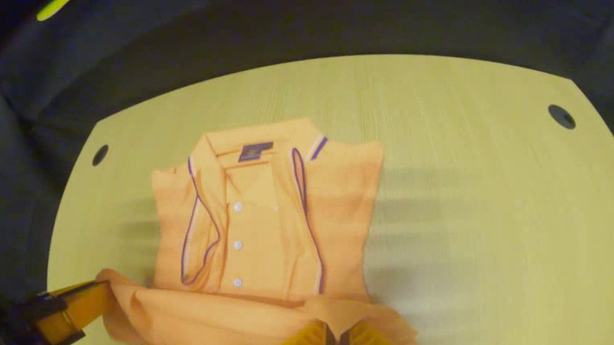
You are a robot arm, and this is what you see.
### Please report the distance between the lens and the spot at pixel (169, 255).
25cm

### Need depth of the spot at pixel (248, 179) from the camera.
29cm

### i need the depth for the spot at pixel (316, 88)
36cm

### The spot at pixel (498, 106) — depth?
28cm

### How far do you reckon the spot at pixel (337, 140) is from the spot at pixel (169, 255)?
24cm

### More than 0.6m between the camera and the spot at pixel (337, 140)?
no

